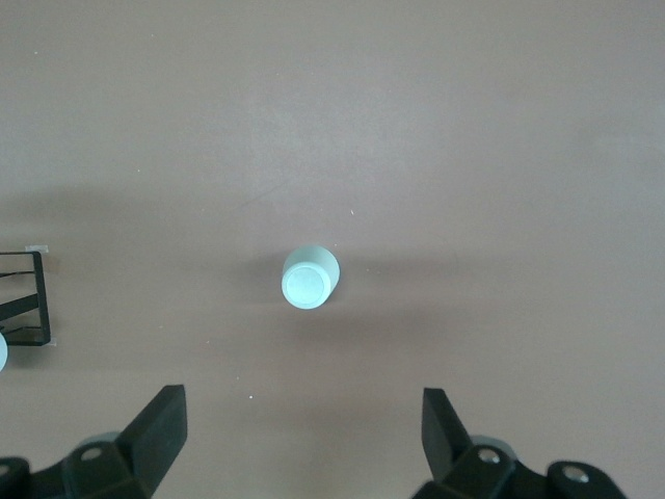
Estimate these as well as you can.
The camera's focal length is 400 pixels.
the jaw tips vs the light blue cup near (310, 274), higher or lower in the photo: Lower.
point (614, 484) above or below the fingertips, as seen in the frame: Below.
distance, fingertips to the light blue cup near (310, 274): 29.8 cm.
